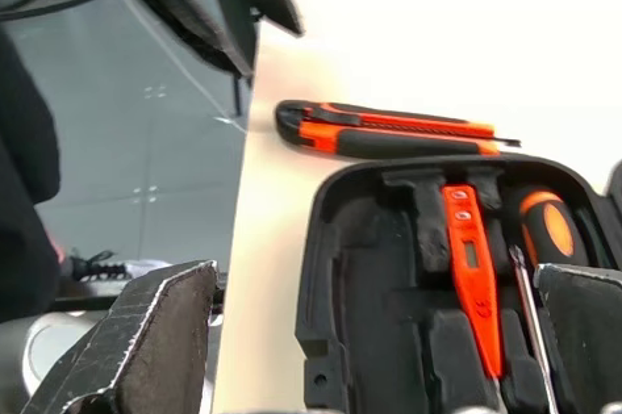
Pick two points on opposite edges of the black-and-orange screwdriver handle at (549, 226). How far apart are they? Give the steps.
Actual size ≈ 2.4 cm
Endpoints: (524, 232), (574, 222)
Apparent size = √((574 - 524)² + (232 - 222)²) = 51 px
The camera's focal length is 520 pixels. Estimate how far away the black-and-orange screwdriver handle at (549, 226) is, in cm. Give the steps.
Depth = focal length · actual size / apparent size = 520 · 2.4 / 51 = 24.5 cm
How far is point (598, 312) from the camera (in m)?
0.08
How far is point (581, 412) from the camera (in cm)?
8.8
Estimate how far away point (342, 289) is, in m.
0.25
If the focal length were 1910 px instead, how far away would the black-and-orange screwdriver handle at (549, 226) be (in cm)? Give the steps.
Depth = focal length · actual size / apparent size = 1910 · 2.4 / 51 = 89.9 cm
